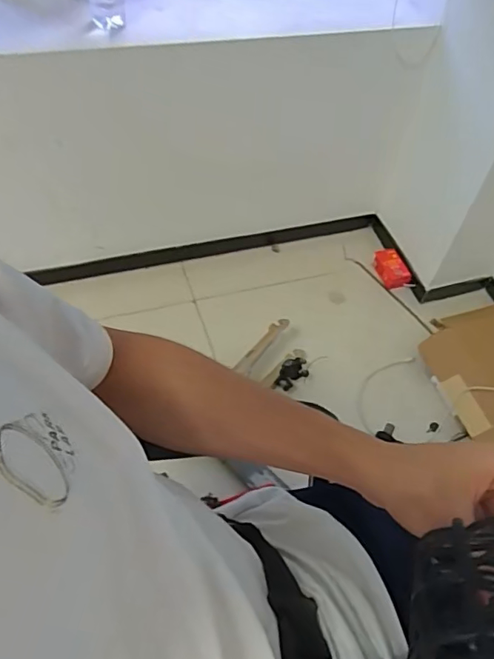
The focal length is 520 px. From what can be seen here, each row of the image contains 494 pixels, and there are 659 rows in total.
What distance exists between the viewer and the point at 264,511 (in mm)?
443

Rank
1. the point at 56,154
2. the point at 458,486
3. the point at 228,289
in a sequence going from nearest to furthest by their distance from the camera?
the point at 458,486
the point at 56,154
the point at 228,289

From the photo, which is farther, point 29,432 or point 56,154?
point 56,154

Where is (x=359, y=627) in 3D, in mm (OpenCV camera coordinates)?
(79, 207, 354)

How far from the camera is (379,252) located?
141.5 centimetres

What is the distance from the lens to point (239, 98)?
1.089 metres

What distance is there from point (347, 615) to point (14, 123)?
0.935 m

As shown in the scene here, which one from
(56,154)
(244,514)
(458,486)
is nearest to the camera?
(458,486)

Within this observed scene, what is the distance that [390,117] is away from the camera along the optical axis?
1.264m

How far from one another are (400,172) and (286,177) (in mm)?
317

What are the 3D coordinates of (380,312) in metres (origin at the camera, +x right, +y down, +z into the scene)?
(0.341, -0.043, 1.318)

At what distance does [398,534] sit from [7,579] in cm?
39.2

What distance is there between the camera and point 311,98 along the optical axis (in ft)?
3.912

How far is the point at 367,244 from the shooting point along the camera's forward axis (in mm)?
1457

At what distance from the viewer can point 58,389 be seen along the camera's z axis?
276 mm

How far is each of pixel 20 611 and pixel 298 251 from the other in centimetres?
132.6

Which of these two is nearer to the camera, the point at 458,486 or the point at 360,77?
the point at 458,486

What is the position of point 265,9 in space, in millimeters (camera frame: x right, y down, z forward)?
(41, -675, 1117)

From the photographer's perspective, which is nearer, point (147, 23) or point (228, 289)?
point (147, 23)

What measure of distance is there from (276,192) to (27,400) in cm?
115.3

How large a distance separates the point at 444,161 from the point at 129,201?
2.604 feet

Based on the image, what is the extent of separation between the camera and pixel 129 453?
0.297 metres

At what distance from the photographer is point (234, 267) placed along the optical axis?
1.395 meters
